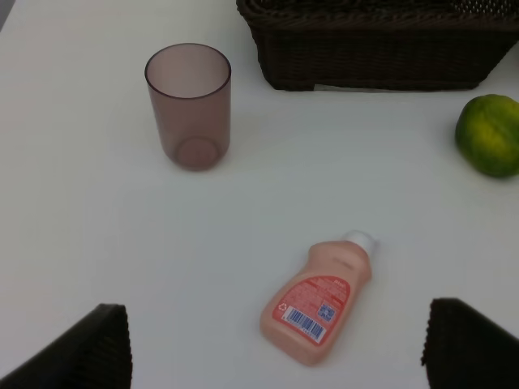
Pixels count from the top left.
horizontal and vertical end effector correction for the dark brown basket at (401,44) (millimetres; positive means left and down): [-130, -25]
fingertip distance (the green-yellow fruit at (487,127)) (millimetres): 394
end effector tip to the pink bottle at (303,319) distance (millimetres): 238
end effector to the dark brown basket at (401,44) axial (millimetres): 389
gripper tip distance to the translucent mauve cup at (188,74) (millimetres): 350
